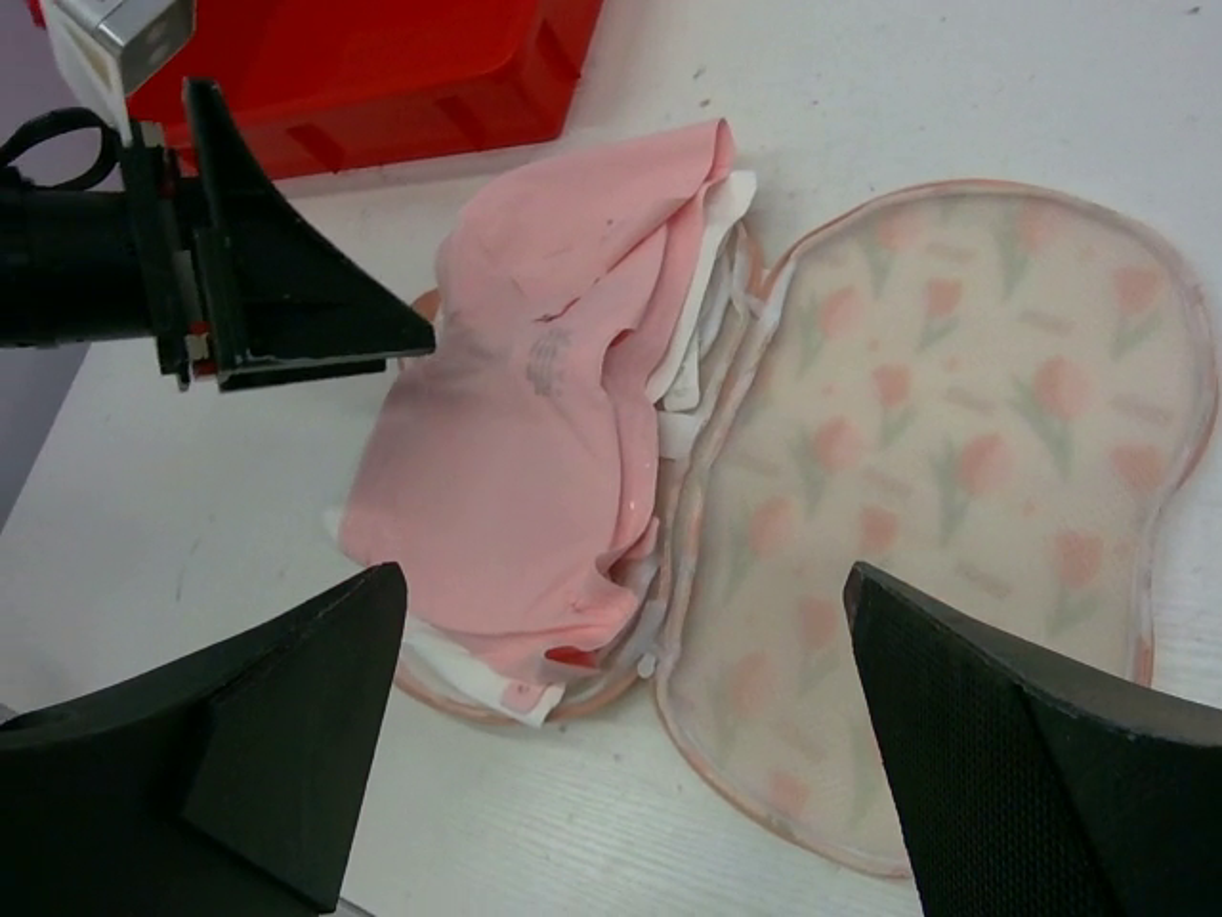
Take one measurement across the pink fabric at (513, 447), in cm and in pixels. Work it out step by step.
Actual size ≈ 27.0 cm
Edge pixels: (471, 649), (575, 154)
Size in the image = √((575 − 471)² + (649 − 154)²) = 506 px
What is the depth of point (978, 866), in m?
0.094
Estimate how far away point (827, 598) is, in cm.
32.9
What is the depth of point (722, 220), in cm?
37.9
